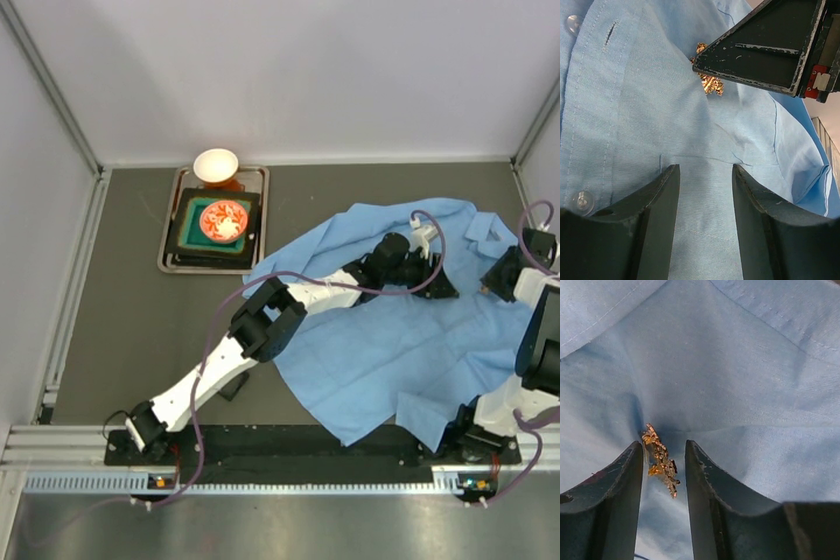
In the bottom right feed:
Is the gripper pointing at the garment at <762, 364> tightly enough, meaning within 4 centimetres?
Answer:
no
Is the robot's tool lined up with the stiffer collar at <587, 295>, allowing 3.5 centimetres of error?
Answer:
no
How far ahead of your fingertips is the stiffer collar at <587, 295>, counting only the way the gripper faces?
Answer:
2.6 centimetres
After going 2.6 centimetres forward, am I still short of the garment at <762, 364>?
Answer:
no
